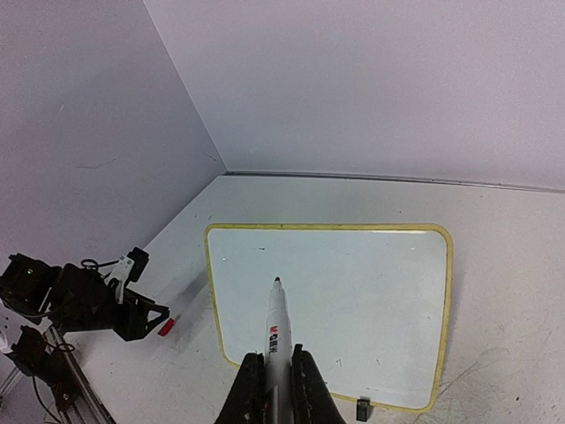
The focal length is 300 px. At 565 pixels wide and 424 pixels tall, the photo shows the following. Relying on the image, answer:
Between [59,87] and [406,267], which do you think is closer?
[406,267]

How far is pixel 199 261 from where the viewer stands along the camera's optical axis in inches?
26.50

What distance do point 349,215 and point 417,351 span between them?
374 millimetres

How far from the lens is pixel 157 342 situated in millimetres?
519

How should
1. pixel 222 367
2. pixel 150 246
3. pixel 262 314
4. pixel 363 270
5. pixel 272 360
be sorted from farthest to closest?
pixel 150 246 > pixel 222 367 > pixel 262 314 > pixel 363 270 > pixel 272 360

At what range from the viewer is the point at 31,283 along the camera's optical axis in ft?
1.03

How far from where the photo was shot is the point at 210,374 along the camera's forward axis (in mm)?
427

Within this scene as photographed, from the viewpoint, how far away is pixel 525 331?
28.3 cm

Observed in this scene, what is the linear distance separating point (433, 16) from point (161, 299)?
762 mm

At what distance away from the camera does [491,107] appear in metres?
0.43

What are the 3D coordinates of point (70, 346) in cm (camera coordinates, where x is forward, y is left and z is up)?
(58.0, 50.4, -32.7)

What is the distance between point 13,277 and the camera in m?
0.30

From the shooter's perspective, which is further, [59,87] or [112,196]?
[112,196]

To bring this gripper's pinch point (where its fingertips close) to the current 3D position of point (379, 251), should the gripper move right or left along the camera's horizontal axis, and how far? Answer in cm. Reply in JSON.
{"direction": "right", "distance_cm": 9.5}

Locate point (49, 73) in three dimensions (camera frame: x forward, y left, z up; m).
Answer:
(0.568, 0.572, 0.354)

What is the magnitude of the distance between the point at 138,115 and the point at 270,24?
1.504ft

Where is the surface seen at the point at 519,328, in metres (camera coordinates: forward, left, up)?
(0.291, -0.321, -0.151)

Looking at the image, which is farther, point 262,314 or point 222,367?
point 222,367

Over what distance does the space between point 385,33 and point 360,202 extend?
34.5 cm

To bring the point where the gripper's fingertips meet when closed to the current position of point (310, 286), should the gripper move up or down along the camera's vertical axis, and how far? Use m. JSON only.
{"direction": "down", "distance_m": 0.028}

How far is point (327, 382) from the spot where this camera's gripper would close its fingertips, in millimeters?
277

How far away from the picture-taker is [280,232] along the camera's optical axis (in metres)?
0.33

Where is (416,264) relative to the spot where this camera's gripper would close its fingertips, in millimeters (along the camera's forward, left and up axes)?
(160, -125, 5)

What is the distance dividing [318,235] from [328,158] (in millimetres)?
493

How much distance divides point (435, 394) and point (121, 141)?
2.875 ft

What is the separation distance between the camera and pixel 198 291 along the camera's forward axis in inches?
23.46

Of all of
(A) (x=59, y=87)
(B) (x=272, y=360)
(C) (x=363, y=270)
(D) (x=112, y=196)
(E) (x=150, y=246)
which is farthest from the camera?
(E) (x=150, y=246)
